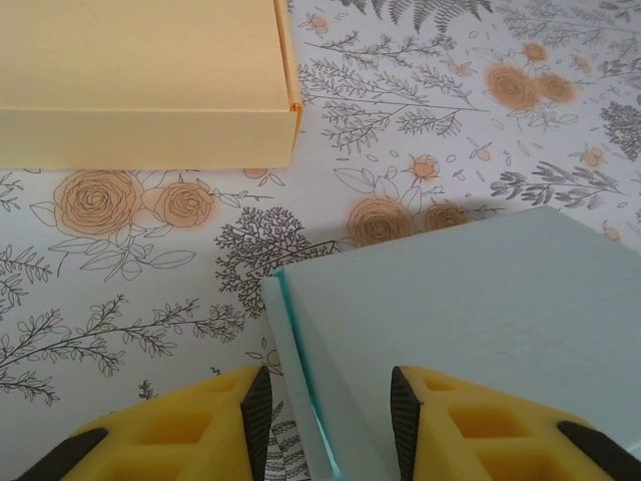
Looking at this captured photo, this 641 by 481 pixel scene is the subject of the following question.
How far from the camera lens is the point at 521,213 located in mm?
191

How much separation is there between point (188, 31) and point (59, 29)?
0.056 metres

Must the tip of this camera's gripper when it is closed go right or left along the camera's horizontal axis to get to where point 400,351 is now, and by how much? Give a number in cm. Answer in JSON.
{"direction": "right", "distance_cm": 2.3}

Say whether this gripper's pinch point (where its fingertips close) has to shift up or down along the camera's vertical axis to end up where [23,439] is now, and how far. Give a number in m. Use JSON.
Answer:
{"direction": "down", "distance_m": 0.041}

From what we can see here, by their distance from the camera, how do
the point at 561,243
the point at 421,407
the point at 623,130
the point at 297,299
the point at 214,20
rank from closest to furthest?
the point at 421,407
the point at 297,299
the point at 561,243
the point at 214,20
the point at 623,130

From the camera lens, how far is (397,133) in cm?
25.1

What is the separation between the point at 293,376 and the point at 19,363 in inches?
4.41

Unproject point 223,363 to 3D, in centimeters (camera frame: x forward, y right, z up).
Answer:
(17.4, -4.5, -5.5)

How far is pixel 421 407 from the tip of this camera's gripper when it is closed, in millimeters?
29

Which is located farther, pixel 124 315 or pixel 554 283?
pixel 124 315

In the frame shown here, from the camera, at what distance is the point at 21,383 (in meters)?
0.155

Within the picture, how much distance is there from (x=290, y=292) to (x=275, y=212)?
6.9 centimetres

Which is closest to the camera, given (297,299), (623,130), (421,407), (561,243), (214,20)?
(421,407)

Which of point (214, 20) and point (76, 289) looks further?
point (214, 20)

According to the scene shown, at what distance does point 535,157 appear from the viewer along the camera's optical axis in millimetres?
269

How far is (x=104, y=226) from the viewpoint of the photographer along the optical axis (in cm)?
18.7

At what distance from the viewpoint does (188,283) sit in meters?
0.185

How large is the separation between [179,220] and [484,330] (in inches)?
5.83

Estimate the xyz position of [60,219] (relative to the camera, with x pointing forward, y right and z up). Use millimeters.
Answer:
(184, -125, 10)

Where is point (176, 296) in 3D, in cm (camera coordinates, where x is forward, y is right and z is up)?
(18.1, -6.8, -2.6)

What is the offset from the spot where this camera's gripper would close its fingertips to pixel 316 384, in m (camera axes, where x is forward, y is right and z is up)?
(0.055, -0.004, -0.020)

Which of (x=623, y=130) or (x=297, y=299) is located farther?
(x=623, y=130)

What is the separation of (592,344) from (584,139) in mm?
218

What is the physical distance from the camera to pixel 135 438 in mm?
61

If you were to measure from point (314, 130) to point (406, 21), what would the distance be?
0.139 meters

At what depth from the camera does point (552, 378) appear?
121mm

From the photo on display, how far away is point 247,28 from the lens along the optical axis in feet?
0.663
